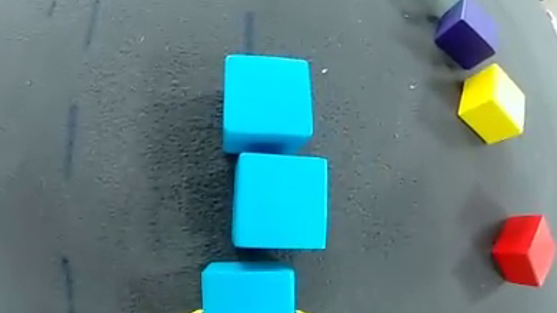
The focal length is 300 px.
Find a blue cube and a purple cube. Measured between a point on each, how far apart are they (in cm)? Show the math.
Blue cube: at (267, 116), depth ≈ 9.5 cm
Purple cube: at (467, 30), depth ≈ 11.4 cm
Gap in the image plane ≈ 13.5 cm
Depth gap = 11.4 - 9.5 = 1.9 cm
Total distance = √(gap in the image plane² + depth gap²) = √(13.5² + 1.9²) = 13.6 cm
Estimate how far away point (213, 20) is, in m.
0.127
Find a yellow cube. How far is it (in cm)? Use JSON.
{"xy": [493, 105], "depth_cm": 11.0}
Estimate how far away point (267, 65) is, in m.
0.097
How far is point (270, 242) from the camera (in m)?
0.092
